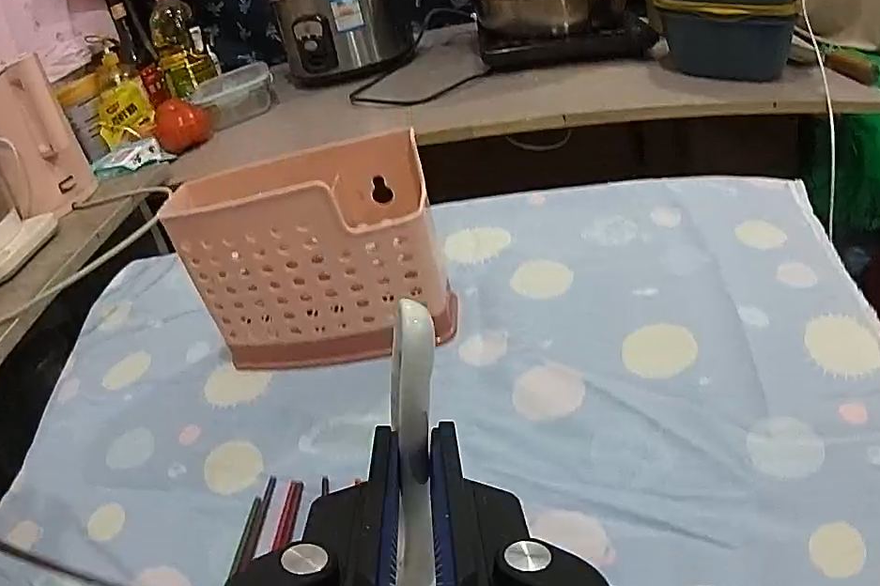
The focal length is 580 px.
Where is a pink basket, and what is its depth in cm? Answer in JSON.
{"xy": [307, 271], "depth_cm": 39.1}
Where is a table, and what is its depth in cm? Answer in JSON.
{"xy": [693, 423], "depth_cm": 31.0}
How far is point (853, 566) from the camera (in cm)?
20.8
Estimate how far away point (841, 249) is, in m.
0.805
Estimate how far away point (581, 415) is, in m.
0.339
